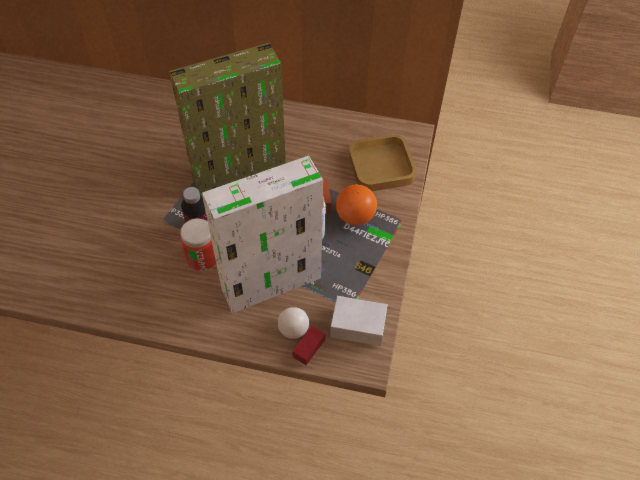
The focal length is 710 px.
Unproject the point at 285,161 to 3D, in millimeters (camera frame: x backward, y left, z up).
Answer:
(-1515, 73, 166)

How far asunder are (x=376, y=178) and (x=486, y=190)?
3.767 ft

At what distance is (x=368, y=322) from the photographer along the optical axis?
1279mm

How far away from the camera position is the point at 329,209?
145.6 cm

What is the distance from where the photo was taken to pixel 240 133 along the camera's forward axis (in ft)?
4.558

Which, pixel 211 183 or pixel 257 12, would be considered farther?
pixel 257 12

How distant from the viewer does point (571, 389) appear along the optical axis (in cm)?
214.0

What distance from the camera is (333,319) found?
50.47 inches

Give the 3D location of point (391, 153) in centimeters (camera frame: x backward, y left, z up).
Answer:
(-155.4, -15.5, 18.8)

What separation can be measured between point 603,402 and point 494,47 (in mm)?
1551

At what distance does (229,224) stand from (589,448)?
4.729 feet

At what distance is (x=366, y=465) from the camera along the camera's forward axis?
2.007 metres

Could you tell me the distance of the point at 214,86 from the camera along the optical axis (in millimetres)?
1266

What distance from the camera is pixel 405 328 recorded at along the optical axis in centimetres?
224.8

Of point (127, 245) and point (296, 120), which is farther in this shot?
point (296, 120)

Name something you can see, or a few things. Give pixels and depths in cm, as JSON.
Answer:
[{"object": "box", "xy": [267, 232], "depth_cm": 117.4}]

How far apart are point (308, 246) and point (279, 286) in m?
0.114

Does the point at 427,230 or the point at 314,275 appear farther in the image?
the point at 427,230
